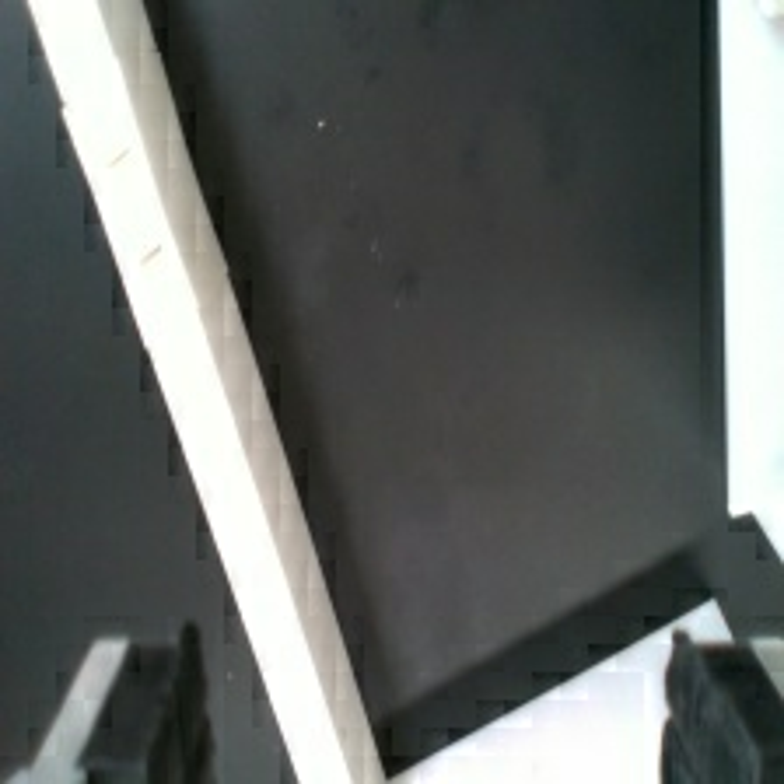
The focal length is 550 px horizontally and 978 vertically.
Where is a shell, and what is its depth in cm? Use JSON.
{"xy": [211, 386], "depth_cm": 19.5}
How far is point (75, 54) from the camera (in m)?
0.176
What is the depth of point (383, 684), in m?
0.252
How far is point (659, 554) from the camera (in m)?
0.231
